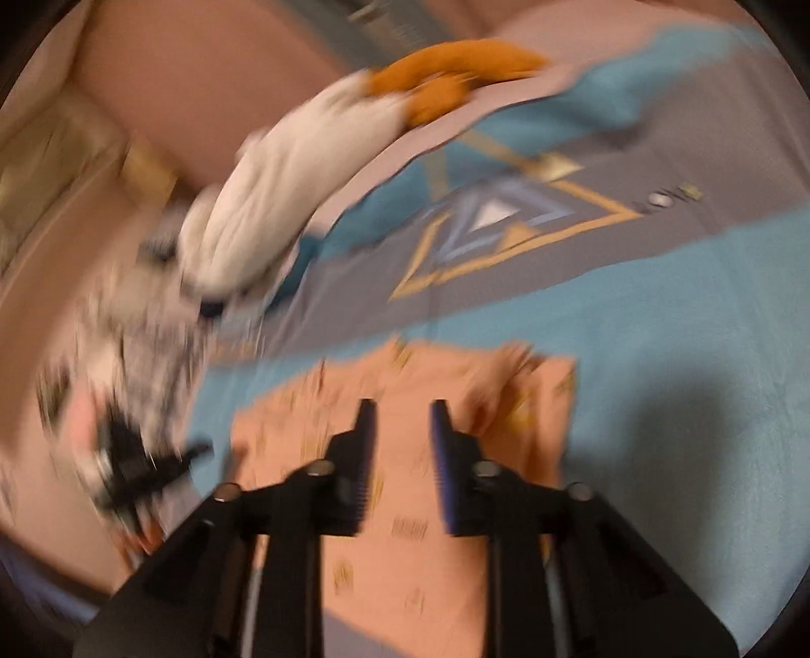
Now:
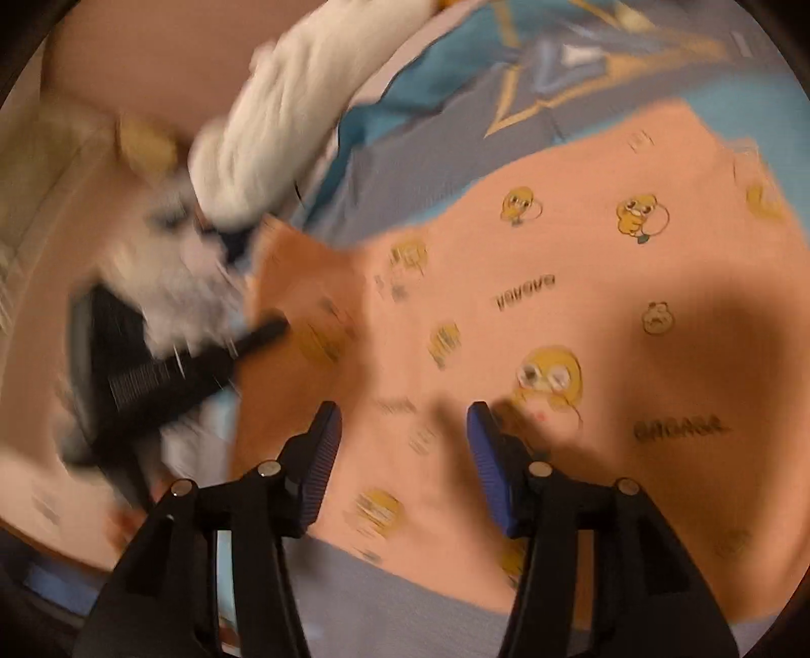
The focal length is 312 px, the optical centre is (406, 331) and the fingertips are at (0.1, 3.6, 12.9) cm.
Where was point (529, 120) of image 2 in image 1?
[423, 295]
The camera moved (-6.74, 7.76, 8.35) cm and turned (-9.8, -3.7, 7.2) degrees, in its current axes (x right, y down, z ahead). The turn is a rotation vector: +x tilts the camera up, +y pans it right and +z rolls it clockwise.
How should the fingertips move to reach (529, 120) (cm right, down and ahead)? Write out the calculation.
In image 1: (423, 295)
Lens distortion: too large to triangulate
Estimated depth ≈ 18.4 cm
Right of the camera ≈ 9.4 cm
Down from the camera ≈ -16.1 cm
From the fingertips = (right, down, depth) - fingertips = (9.4, -16.1, 18.4) - (0.1, 3.6, 12.9) = (9.3, -19.7, 5.5) cm
Would closing now pinch that exact spot? no
